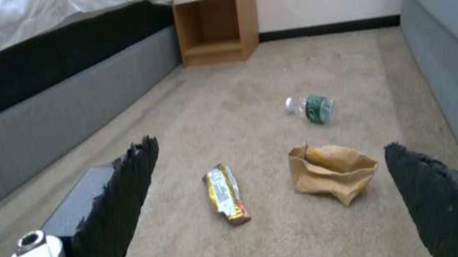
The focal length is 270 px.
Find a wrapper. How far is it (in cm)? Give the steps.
Location: (226, 194)
Edge pixels: (210, 201), (239, 190)
Apparent span = sqrt((239 - 210)^2 + (201 - 190)^2) = 31 px
Actual span: about 7.2 cm
Distance = focal length * actual span / apparent span = 270 * 7.2 / 31 = 62.7 cm
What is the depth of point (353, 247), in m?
0.503
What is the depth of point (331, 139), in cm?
78.3
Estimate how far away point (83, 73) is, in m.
1.088
